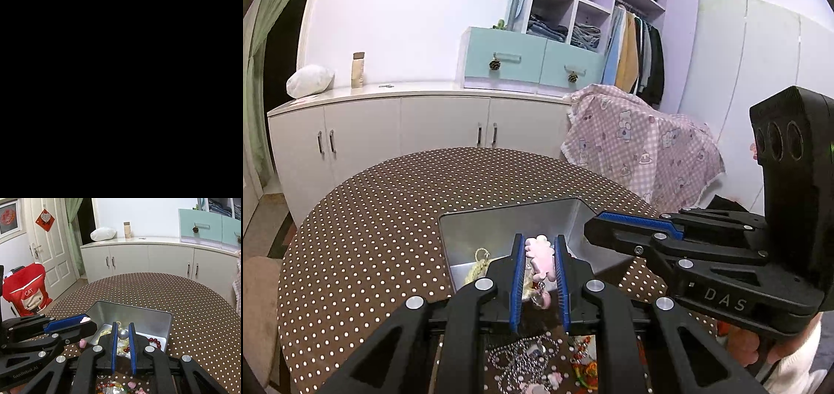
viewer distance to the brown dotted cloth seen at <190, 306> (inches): 11
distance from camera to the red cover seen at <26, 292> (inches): 29
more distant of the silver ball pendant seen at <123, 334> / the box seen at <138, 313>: box
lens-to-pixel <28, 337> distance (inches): 4
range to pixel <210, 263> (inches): 27
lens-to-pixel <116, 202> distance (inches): 46
